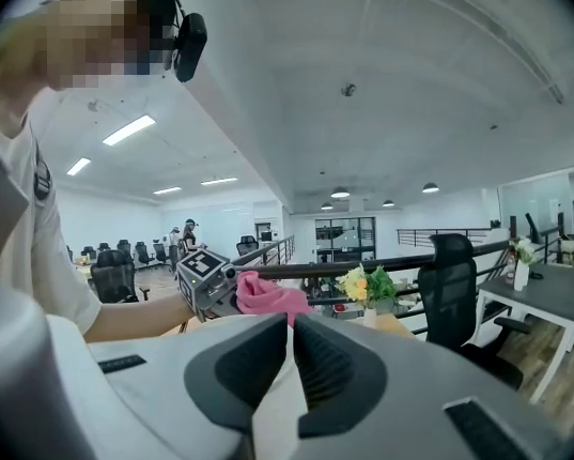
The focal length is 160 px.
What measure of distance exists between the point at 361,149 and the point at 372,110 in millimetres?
1377

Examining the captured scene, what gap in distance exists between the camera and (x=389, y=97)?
2003 mm

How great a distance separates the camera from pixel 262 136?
178.0cm

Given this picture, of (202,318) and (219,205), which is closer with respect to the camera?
(202,318)

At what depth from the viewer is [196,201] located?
539.1 centimetres

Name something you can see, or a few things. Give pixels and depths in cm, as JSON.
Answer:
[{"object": "cloth", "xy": [267, 295], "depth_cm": 21.1}]

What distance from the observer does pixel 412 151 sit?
345.4 centimetres

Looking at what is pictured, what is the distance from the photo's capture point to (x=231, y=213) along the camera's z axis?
5.404 m

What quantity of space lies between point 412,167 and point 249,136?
5.481m

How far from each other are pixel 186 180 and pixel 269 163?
15.020 ft

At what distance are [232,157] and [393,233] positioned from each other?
6.663m

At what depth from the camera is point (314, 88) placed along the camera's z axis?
6.742 ft

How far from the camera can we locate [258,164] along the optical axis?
2052mm

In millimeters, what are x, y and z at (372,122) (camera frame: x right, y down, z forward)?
(1737, -2224, 2713)

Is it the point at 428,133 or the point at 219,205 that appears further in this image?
the point at 219,205

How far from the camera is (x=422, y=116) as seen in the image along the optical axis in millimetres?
2188

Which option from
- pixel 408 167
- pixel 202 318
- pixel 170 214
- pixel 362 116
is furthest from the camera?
pixel 170 214

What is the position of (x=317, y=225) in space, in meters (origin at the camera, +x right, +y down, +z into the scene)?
(1.250, -0.194, 6.421)
